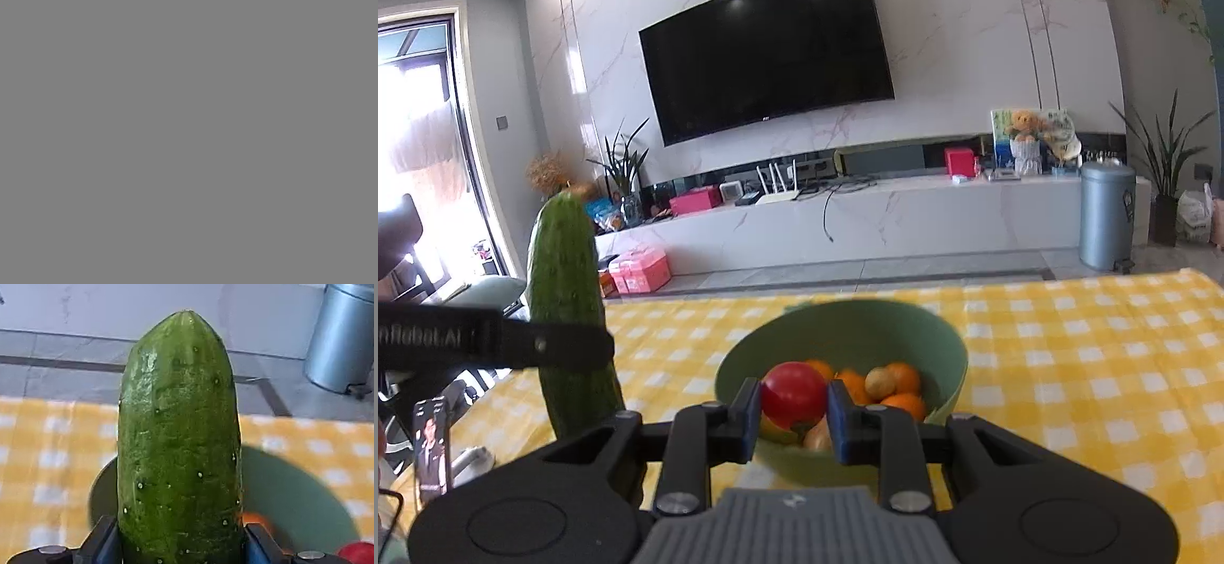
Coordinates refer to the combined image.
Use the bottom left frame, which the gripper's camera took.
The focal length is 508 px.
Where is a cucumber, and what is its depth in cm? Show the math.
Location: (180, 494)
Endpoints: (116, 493), (241, 489)
Size in pixels = √((241 − 116)² + (493 − 489)²) = 125 px
Physical size ≈ 3.2 cm
Distance from the camera = focal length × physical size ÷ size in pixels = 508 × 3.2 ÷ 125 = 13.0 cm
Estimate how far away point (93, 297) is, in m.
1.662
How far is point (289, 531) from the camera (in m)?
0.408
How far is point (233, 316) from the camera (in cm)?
179.2
